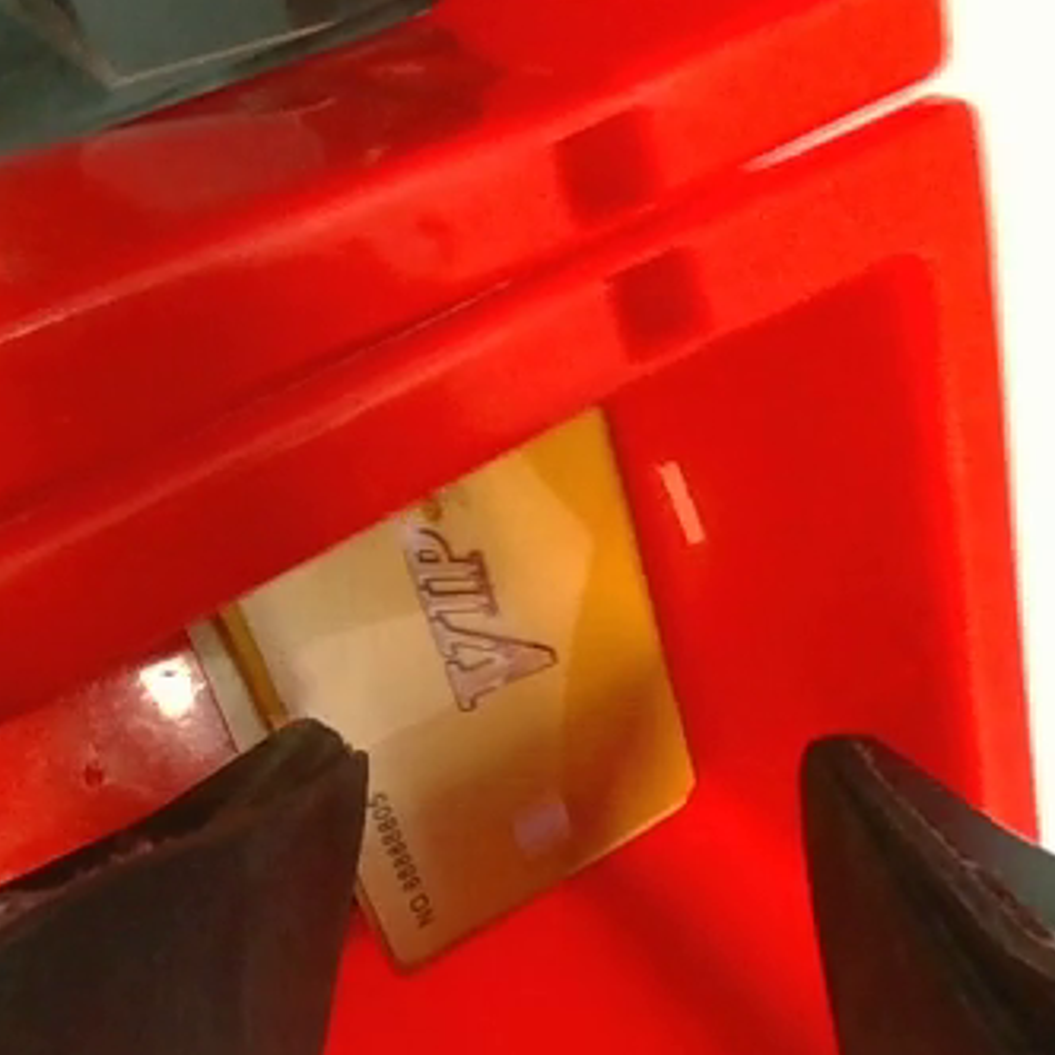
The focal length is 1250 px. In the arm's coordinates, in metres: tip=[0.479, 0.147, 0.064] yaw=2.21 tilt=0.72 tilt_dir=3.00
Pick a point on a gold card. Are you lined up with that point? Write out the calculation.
Gold card: at (471, 640)
Going straight down, the gripper lands at: (470, 658)
Error right in the image ≈ 0.000 m
Error up in the image ≈ 0.002 m
Image right, in the arm's axes = (cos(yaw), sin(yaw)) = (cos(2.21), sin(2.21)) = (-0.597, 0.803)
Image up, in the arm's axes = (-sin(yaw), cos(yaw)) = (-0.803, -0.597)
Move = error right * image right + error up * image up = 0.000 * (-0.597, 0.803) + 0.002 * (-0.803, -0.597) = (-0.002, -0.001) m
Goal = tip + move = (0.479, 0.147) + (-0.002, -0.001) = (0.477, 0.146) m
Length of the move = sqrt((-0.002)^2 + (-0.001)^2) = 0.002 m
Lined up (within 0.02 m)? 0.002 < 0.02, so yes
